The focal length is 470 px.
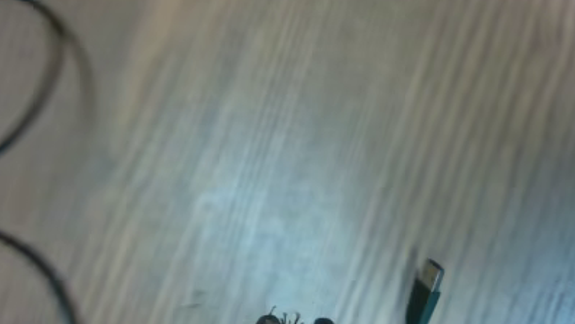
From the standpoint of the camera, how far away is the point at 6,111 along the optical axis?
0.31m

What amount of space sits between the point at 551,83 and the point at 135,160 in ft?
0.80

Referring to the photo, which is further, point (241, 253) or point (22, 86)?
point (22, 86)

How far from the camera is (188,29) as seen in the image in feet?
0.94

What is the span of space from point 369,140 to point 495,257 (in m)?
0.10

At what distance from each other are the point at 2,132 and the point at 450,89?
278mm

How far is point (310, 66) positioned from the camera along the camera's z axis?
0.898 feet

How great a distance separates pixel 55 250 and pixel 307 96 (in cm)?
18.3

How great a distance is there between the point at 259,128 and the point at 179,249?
87 mm

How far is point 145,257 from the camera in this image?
288 mm

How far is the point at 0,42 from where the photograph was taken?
309 millimetres

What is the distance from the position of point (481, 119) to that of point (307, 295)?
0.459 feet

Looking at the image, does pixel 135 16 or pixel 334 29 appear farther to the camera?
pixel 135 16

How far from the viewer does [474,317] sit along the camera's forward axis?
255mm

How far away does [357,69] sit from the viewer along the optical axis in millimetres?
269

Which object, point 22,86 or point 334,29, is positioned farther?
point 22,86

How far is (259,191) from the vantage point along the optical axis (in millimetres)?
277

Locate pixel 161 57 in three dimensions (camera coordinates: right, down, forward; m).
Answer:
(-0.076, -0.063, 0.289)

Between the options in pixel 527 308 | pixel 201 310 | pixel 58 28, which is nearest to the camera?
pixel 527 308

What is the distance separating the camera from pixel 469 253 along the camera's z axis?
256 millimetres

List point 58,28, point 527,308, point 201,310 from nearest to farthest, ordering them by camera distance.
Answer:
point 527,308
point 201,310
point 58,28

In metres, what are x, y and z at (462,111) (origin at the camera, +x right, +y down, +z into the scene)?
(0.098, -0.028, 0.258)

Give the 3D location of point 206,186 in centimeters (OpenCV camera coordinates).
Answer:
(-4.7, 1.5, 28.2)
